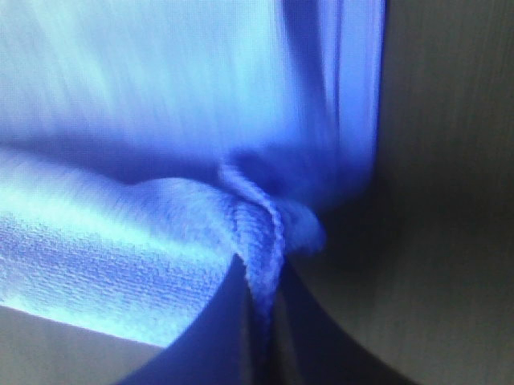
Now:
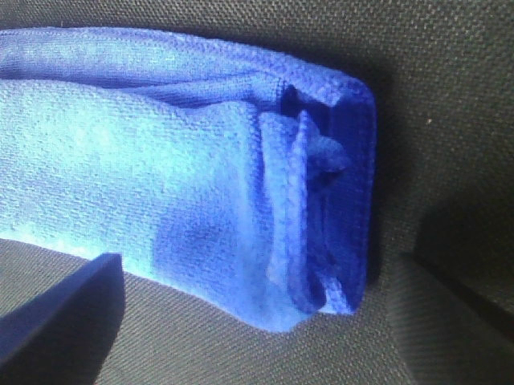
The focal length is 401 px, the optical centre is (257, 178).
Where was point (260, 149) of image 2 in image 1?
moved
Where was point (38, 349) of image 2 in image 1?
on the gripper
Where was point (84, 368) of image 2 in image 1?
on the gripper
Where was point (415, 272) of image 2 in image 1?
on the gripper
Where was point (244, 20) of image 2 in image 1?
out of view
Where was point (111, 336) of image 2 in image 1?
on the gripper
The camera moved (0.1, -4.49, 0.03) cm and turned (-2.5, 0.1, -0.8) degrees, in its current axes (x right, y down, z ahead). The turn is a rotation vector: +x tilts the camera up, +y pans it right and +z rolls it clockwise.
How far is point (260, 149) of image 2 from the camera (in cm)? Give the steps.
In image 1: it moved, so can't triangulate
Depth by eye ≈ 11.9 cm
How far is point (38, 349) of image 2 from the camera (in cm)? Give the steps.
In image 1: it moves with the camera, so can't triangulate
Depth by eye ≈ 7.5 cm
